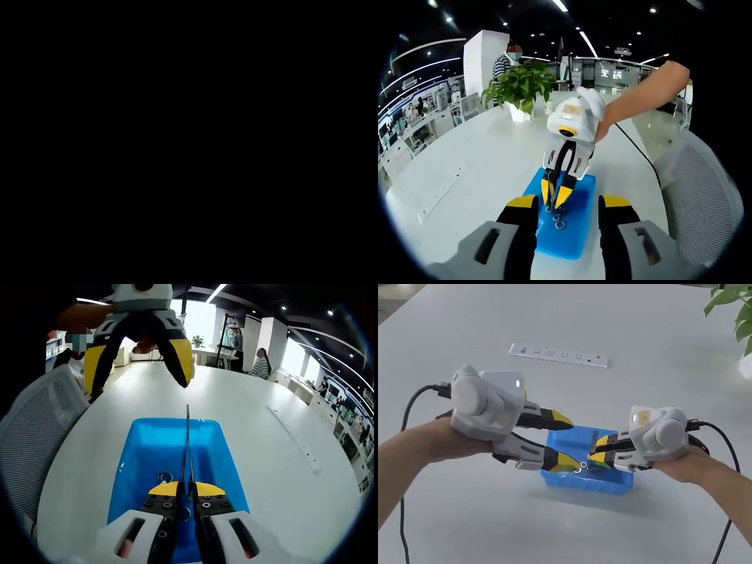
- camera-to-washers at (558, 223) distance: 0.191 m
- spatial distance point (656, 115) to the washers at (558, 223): 4.486 m
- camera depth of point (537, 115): 0.725 m
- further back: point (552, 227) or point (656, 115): point (656, 115)
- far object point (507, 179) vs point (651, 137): point (651, 137)
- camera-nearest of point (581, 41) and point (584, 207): point (584, 207)
